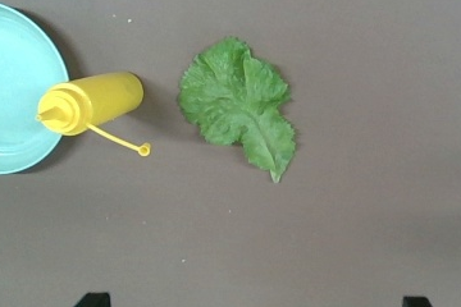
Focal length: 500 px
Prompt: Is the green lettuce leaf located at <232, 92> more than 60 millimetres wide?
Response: Yep.

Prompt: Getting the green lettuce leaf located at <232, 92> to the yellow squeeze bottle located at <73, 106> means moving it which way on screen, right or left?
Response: left

